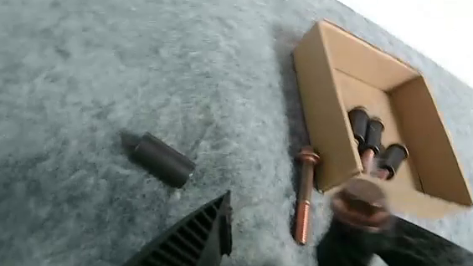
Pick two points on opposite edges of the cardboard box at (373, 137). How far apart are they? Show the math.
Actual span ≈ 18.0 cm
Edge pixels: (327, 21), (403, 211)
Apparent span = √((403 - 327)² + (211 - 21)²) = 205 px
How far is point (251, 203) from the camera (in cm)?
24.6
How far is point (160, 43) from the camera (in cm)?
27.2
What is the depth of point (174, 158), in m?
0.21
